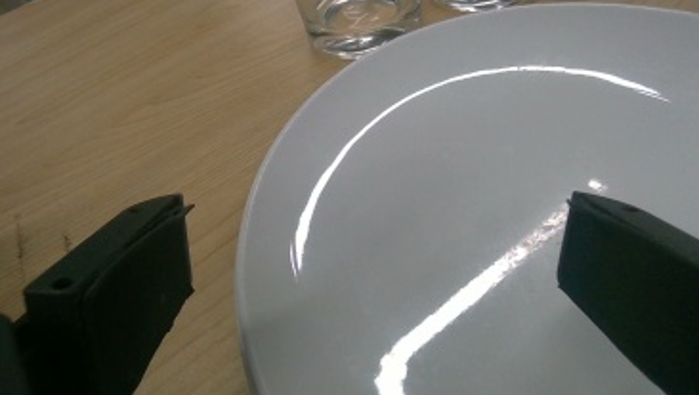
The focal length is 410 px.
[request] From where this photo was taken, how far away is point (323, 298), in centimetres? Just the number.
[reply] 13
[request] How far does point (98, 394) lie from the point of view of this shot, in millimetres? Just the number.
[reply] 61
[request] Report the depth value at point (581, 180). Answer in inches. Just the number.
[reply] 6
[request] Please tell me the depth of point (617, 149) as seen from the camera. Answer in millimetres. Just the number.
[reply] 150
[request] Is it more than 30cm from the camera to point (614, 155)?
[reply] No
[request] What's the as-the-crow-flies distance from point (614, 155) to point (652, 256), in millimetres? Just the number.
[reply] 92
